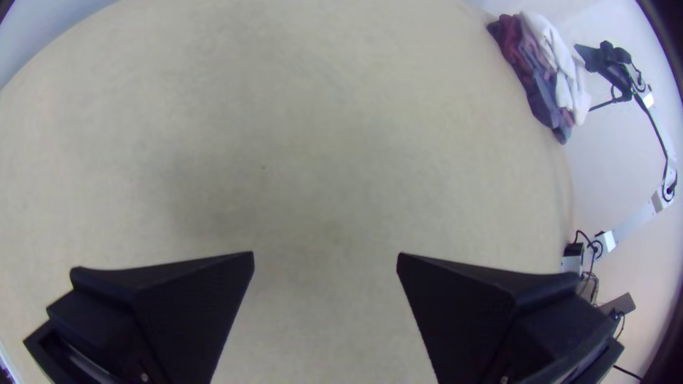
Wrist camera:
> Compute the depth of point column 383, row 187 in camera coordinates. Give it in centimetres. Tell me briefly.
The camera is 19.3cm from point column 383, row 187.
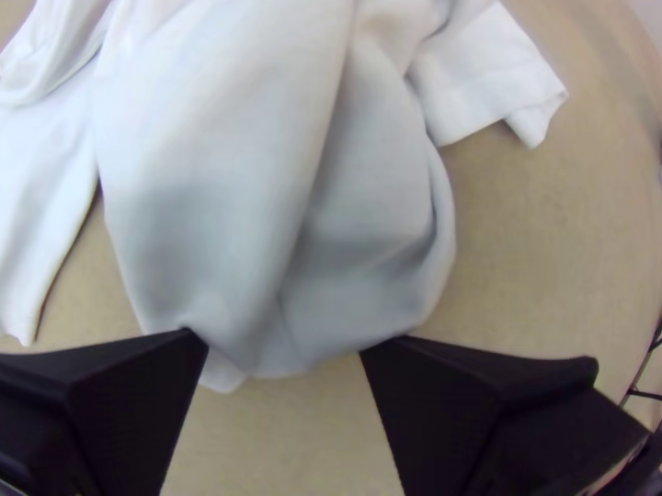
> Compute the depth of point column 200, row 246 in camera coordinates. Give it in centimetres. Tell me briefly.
The camera is 8.6cm from point column 200, row 246.
